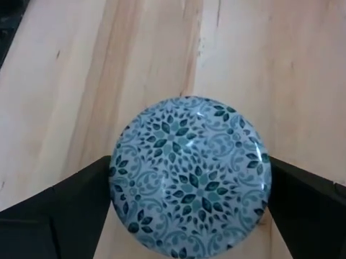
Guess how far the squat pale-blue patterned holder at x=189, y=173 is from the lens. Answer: 91 millimetres
